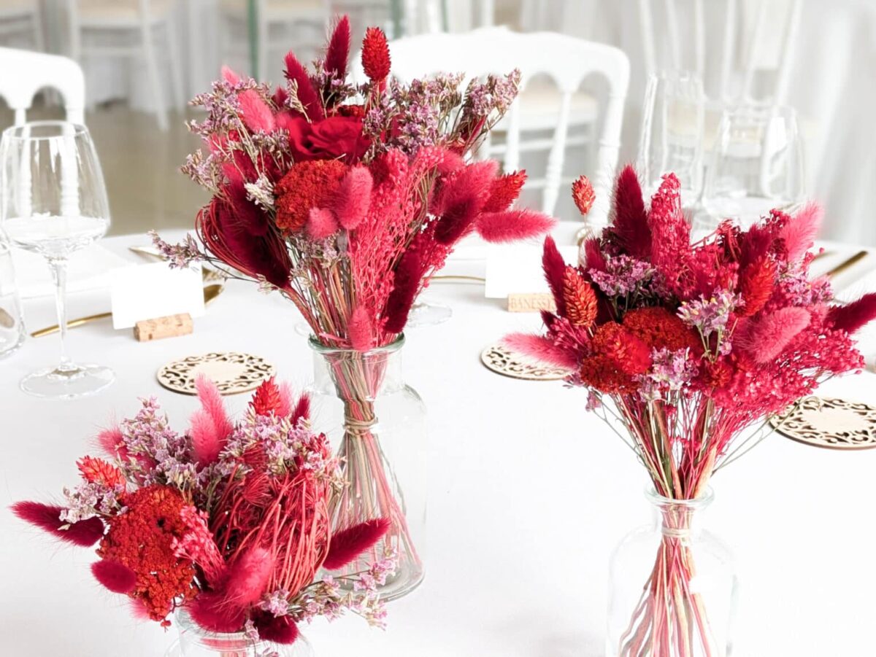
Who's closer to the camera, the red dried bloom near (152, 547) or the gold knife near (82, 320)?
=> the red dried bloom
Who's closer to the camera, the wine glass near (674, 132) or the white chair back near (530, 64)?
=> the wine glass
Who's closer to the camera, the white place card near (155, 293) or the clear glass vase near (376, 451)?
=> the clear glass vase
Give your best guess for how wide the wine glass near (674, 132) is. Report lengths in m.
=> 0.064m
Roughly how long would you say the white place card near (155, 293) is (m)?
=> 0.085m
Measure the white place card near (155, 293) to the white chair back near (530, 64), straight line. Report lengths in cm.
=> 95.5cm
